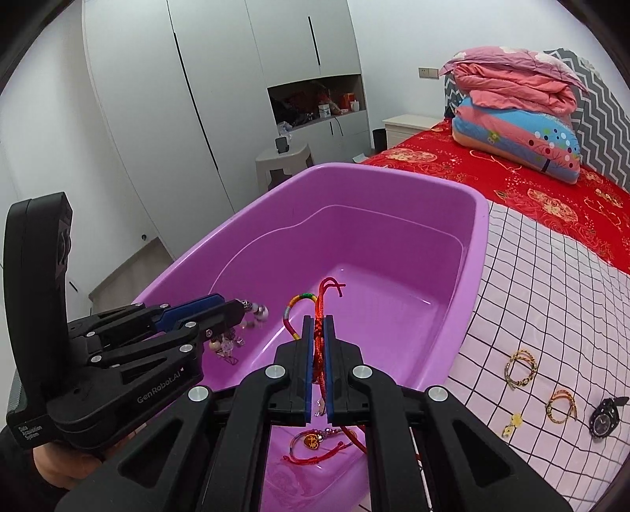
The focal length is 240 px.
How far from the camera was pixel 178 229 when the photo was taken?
134.7cm

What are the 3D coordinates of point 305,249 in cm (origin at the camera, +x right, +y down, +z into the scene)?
(-1.7, -2.9, 36.8)

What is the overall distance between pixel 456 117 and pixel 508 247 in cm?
73.9

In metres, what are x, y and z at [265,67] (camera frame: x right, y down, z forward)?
(-0.338, -1.331, 1.159)

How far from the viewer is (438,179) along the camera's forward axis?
0.249 meters

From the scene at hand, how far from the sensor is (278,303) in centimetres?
35.6

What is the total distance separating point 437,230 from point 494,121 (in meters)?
0.848

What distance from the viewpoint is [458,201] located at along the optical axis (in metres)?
0.236

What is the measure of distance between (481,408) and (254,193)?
1689mm

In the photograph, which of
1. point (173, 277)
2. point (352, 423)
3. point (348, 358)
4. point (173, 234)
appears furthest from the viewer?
point (173, 234)

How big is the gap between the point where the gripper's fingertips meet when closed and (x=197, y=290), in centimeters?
17.9

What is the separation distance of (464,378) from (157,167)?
5.104 feet

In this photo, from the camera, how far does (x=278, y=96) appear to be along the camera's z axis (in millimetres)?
1653

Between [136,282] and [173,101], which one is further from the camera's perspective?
[136,282]

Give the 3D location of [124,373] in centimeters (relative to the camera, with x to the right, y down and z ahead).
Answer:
(-8.6, 4.7, 7.5)

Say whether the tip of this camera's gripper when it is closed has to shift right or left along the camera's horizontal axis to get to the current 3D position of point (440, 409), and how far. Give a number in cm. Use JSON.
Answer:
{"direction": "right", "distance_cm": 3.5}

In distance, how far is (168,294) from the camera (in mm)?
218

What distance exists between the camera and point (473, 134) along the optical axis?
2.442ft

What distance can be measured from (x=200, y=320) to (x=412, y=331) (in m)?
0.284

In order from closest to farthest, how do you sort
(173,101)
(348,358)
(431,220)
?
(348,358) → (431,220) → (173,101)

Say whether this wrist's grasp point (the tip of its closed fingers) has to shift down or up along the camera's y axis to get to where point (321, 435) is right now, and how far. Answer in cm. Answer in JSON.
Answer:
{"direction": "down", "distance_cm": 16.1}

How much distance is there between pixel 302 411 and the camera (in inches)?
2.50

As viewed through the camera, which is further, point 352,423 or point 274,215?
point 274,215

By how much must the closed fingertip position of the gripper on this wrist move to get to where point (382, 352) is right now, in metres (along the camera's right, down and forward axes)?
(0.089, 0.077, 0.178)

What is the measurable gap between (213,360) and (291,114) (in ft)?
6.425

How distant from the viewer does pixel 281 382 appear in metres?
0.073

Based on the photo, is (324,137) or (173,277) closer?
(173,277)
